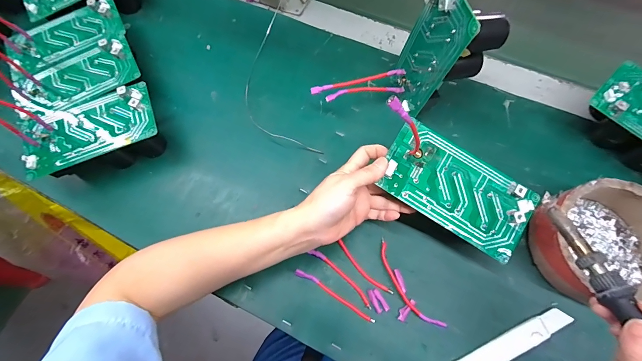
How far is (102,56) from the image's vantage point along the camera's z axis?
0.404 meters

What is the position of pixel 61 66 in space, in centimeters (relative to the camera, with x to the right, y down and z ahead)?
(-33.7, -14.8, 40.1)

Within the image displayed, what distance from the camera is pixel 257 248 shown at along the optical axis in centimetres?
28.6

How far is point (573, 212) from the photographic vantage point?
1.151ft

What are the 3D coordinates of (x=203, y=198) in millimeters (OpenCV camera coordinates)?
(-147, 22, 386)

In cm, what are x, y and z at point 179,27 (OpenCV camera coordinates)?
(-22.2, -24.1, 48.4)

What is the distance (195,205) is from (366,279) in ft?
0.735

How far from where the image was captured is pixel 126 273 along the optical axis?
10.82 inches

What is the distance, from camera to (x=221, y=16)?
0.488 meters

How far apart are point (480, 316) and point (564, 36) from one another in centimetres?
54.8

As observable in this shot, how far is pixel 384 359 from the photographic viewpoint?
0.317 meters

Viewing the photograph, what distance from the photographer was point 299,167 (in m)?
0.396

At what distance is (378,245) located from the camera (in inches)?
14.05

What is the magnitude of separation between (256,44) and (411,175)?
0.315m

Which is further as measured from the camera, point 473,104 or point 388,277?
point 473,104

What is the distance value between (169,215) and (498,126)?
433mm

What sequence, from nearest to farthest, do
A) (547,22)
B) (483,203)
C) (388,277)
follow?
(483,203) < (388,277) < (547,22)

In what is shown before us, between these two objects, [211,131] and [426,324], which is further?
[211,131]

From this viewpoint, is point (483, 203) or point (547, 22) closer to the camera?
point (483, 203)

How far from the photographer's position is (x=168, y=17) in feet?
1.613

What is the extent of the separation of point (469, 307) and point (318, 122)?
0.284 meters

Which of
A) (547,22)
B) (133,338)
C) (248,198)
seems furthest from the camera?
(547,22)

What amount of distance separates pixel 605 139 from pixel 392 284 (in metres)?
0.316
